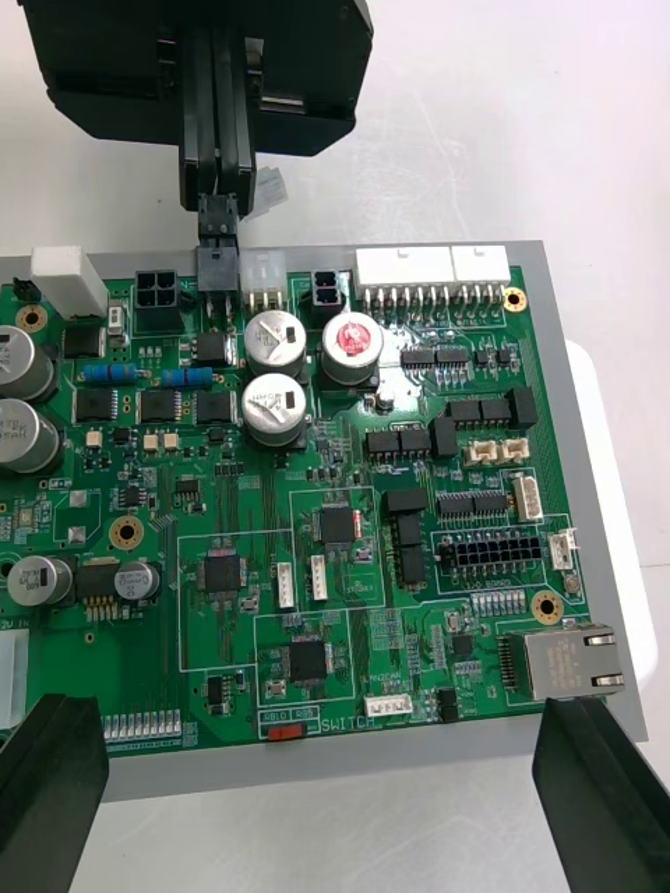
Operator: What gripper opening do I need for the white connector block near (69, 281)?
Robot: 0.8 in
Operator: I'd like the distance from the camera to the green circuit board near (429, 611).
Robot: 6.0 in
